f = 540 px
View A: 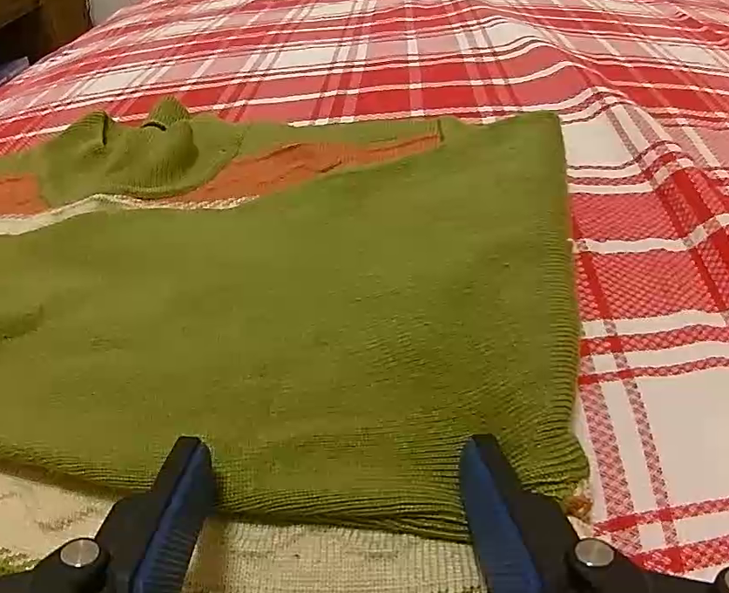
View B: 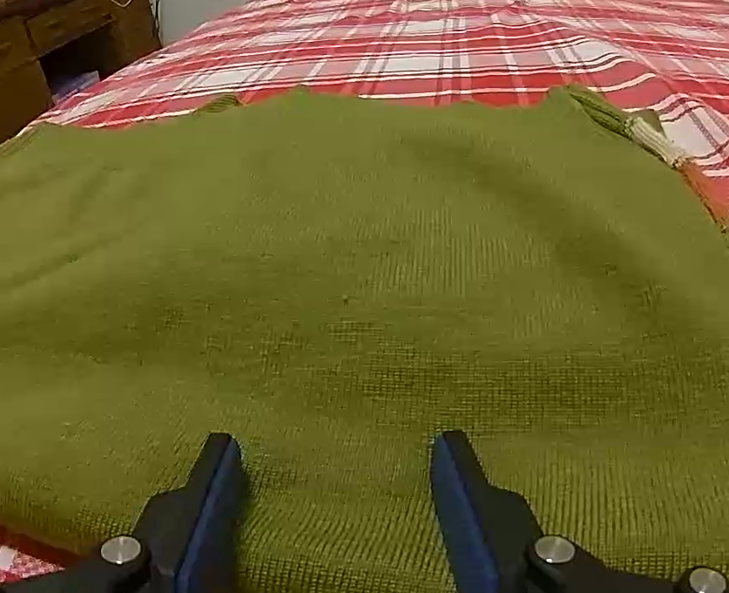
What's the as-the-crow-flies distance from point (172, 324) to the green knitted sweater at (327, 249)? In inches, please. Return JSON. {"estimate_in": 1.9}
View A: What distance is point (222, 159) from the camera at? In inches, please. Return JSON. {"estimate_in": 9.2}
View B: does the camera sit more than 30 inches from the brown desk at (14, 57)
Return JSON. {"estimate": true}
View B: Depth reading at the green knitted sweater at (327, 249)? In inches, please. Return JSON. {"estimate_in": 5.8}
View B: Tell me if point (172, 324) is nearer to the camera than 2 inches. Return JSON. {"estimate": false}
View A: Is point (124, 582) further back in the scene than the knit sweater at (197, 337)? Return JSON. {"estimate": false}
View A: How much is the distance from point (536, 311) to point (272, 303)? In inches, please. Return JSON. {"estimate_in": 3.0}
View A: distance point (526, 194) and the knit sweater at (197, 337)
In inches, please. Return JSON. {"estimate_in": 4.5}
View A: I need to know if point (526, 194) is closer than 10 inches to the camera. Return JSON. {"estimate": true}
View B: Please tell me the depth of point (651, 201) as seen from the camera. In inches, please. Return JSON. {"estimate_in": 6.0}
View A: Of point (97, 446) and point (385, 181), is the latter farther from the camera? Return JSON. {"estimate": true}
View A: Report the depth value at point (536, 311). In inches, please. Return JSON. {"estimate_in": 5.4}
